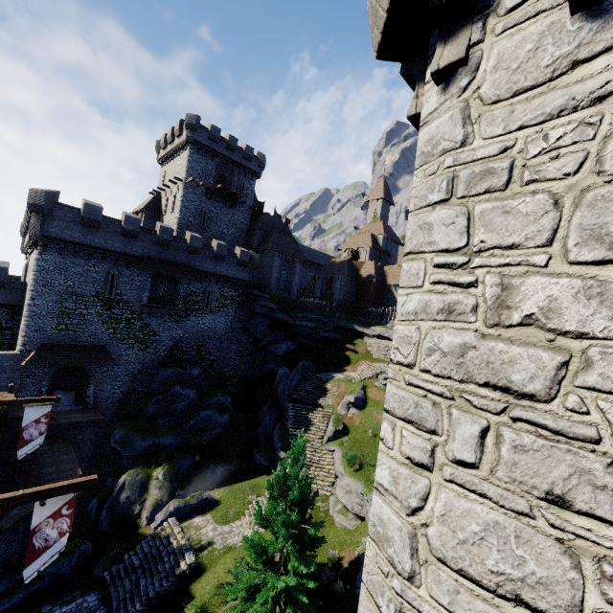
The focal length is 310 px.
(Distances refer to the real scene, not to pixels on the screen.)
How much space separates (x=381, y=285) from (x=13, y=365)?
42.1m

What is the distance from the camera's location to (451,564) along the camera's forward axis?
7.48 ft

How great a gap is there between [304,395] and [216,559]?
15.9 meters

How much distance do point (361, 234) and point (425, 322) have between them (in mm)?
53622

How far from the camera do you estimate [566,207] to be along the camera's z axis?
2.07m

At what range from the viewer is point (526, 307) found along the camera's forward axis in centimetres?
216

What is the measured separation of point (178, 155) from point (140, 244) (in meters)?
17.1

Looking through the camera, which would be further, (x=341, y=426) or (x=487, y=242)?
(x=341, y=426)

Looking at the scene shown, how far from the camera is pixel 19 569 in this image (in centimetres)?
1648

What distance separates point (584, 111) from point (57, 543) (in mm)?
15881

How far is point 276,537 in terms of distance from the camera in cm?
1335

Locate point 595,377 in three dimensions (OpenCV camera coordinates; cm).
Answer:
(176, 44, 187)

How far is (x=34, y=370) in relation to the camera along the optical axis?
24359 millimetres

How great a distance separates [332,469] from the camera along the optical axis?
23000 mm

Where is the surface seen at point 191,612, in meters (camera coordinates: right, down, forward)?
(-5.05, 13.38, 13.40)

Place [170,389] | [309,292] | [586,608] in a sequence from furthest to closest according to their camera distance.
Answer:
[309,292] > [170,389] > [586,608]

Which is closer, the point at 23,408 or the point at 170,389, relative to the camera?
the point at 23,408

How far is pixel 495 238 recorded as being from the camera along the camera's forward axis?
236cm

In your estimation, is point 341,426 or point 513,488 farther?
point 341,426

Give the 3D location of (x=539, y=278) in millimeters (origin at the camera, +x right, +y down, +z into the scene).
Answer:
(1620, -196, 2129)

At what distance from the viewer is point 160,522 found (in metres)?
19.3

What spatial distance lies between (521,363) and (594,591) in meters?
1.30

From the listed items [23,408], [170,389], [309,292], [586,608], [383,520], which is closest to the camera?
[586,608]
